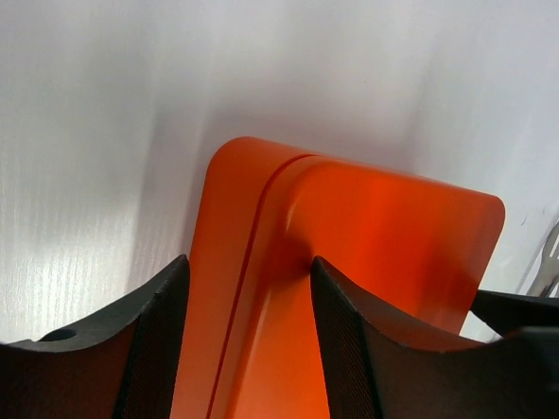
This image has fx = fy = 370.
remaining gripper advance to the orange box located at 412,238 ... 2.8 cm
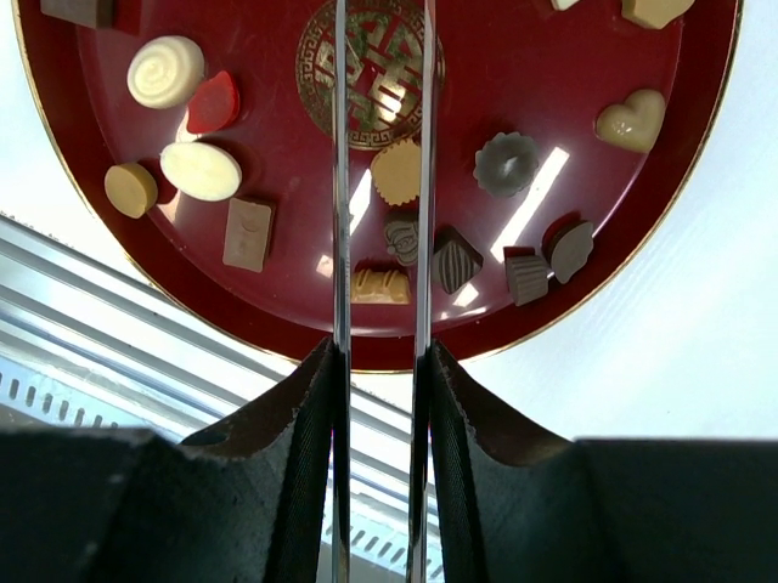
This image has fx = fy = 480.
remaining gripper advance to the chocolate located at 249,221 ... 9.7 cm
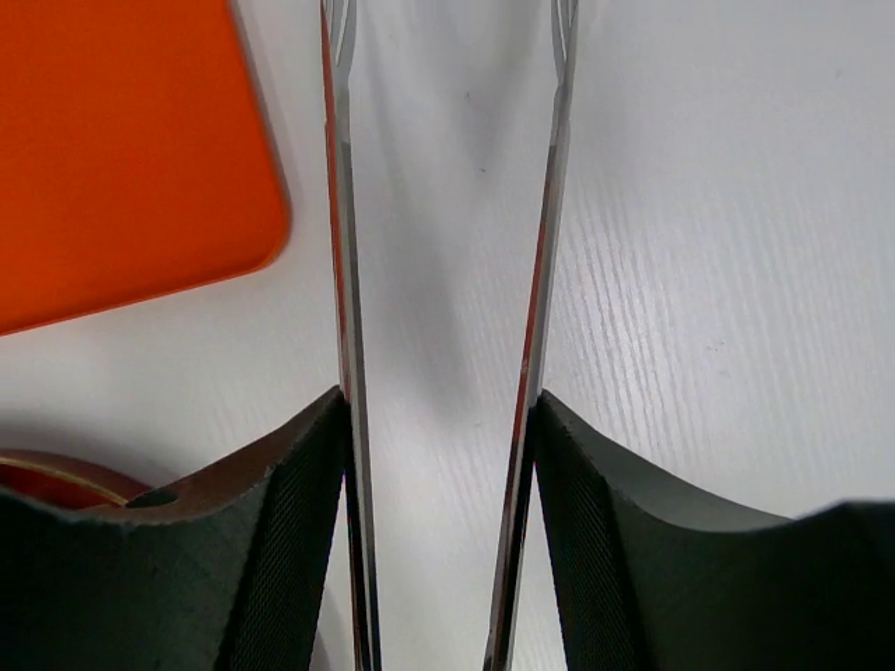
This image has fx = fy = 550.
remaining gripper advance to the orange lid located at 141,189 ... 11.2 cm
